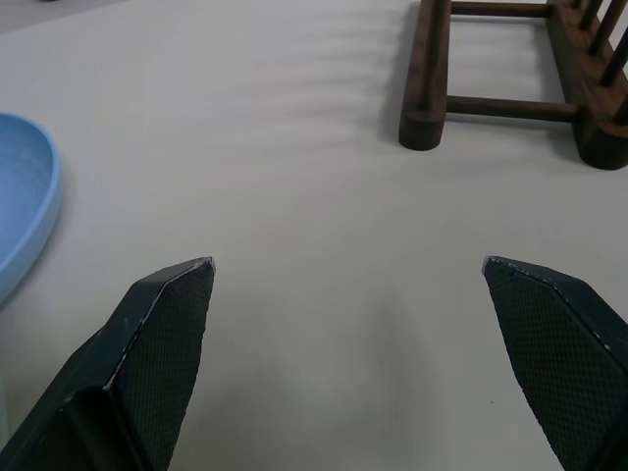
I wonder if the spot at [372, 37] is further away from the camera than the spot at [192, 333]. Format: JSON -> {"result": true}
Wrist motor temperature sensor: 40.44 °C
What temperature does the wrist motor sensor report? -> 40.44 °C
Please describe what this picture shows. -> The picture shows two dark gripper fingers over a pale tabletop, with part of a blue dish at the left and a dark brown wooden rack at the upper right.
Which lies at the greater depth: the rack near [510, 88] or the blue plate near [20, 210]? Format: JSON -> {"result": "rack"}
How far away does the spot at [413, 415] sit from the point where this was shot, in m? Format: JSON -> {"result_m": 0.116}
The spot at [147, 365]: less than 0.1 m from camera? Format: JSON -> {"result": true}
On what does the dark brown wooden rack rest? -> On the pale tabletop.
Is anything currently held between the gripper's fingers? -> No, nothing is held.
